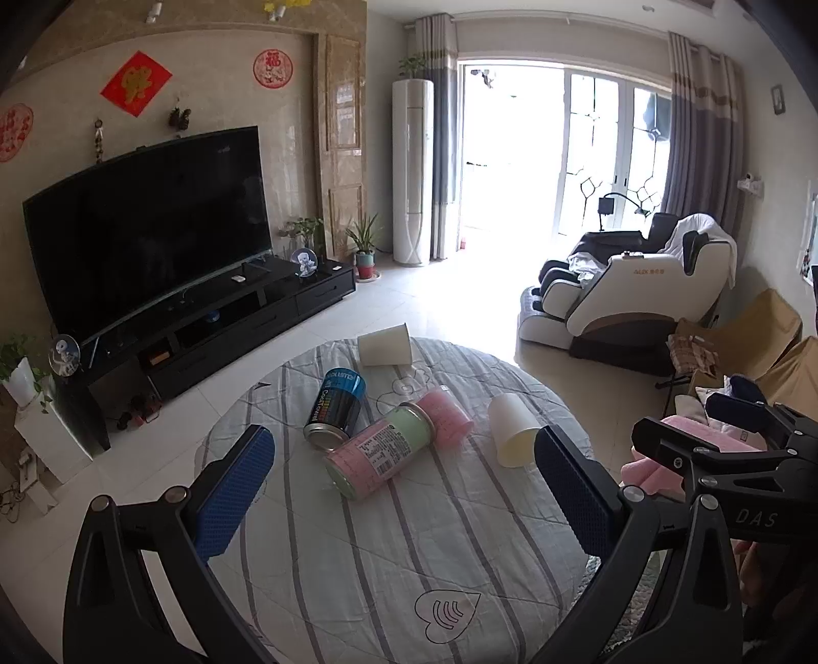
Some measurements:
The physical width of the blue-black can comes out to 59 mm.
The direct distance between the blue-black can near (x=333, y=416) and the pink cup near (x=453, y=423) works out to 152 mm.
